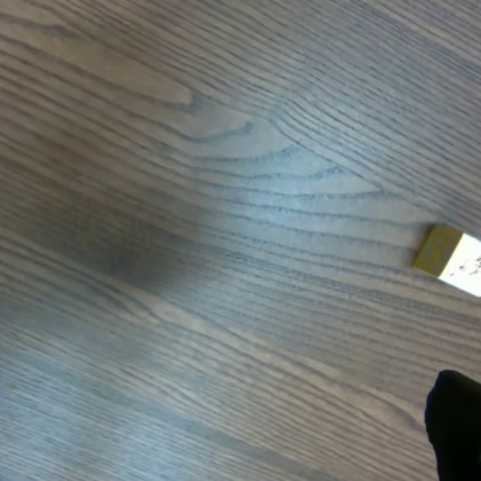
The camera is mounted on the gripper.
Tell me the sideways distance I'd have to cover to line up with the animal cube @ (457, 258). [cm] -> 15.2cm right, approximately.
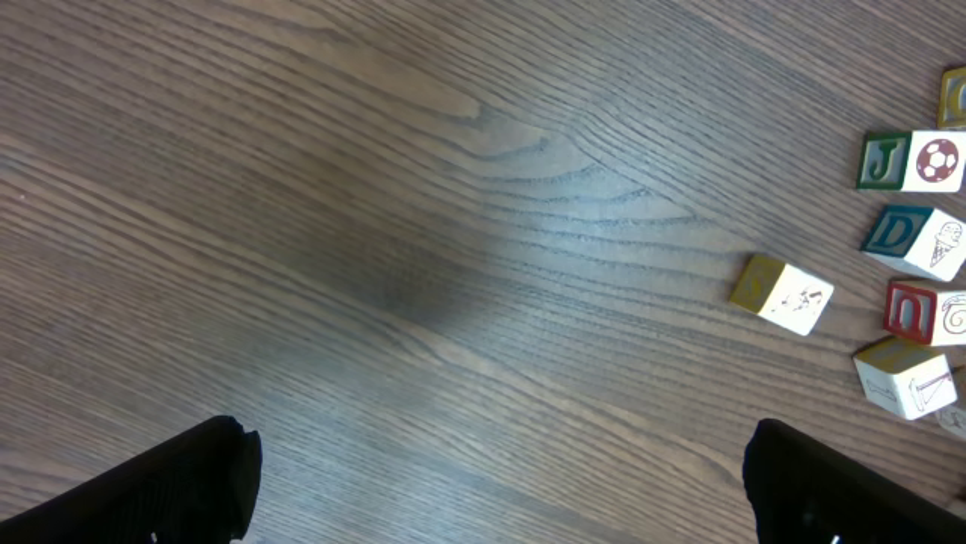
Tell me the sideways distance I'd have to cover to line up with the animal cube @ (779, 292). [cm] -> 15.1cm right, approximately.
